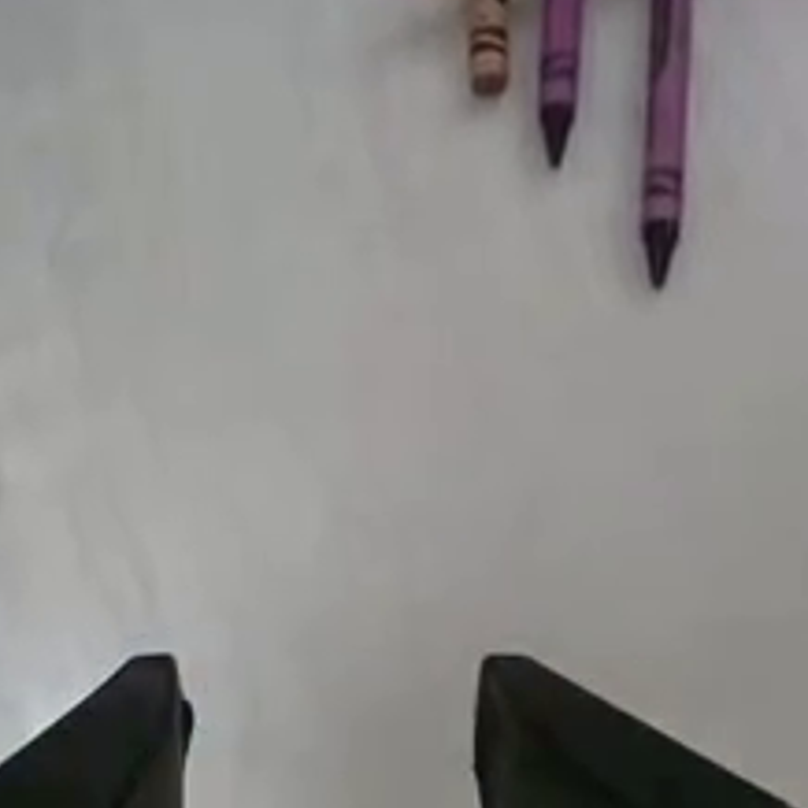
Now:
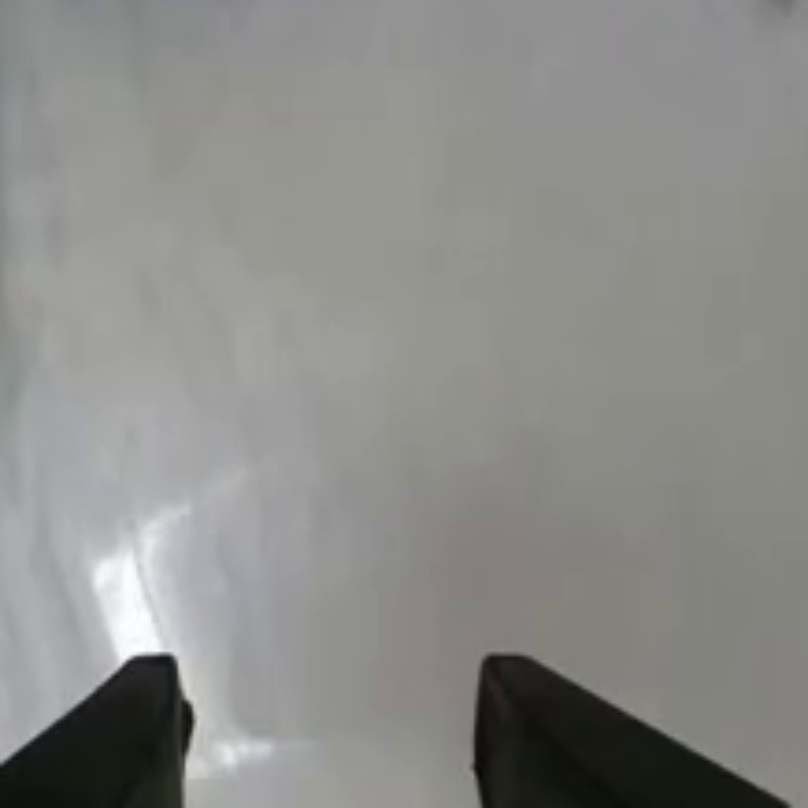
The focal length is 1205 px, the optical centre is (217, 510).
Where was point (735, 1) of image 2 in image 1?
[605, 290]
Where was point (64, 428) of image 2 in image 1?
[0, 672]
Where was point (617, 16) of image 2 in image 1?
[502, 300]
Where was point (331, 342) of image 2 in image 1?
[252, 592]
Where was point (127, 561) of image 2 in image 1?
hidden
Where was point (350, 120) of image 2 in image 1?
[266, 388]
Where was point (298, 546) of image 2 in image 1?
[223, 787]
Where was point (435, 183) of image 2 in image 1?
[345, 446]
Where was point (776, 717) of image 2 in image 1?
out of view
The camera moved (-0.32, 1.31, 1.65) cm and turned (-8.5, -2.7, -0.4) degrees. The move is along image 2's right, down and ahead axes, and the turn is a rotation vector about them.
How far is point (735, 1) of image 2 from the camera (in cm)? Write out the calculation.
Match in image 1: (605, 290)
Lens distortion: small
Corrected for the turn = (605, 290) rotated by (8.5, 2.7, 0.4) degrees = (688, 96)
Parallax in y = 96 - 1 = 95 px
Pixels from centre = 96 - 510 = -414 px
Depth = (focal length * move down - pixels from centre * move ahead) / parallax = (1205 * 1.31 - (-414) * 1.65) / 95 = (1578.55 - (-683.1)) / 95 = 2261.65 / 95 = 23.8 cm
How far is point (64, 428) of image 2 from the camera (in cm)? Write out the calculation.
Match in image 1: (0, 672)
Lens distortion: small
Corrected for the turn = (0, 672) rotated by (8.5, 2.7, 0.4) degrees = (59, 490)
Parallax in y = 490 - 428 = 62 px
Pixels from centre = 490 - 510 = -20 px
Depth = (focal length * move down - pixels from centre * move ahead) / parallax = (1205 * 1.31 - (-20) * 1.65) / 62 = (1578.55 - (-33)) / 62 = 1611.55 / 62 = 26.0 cm
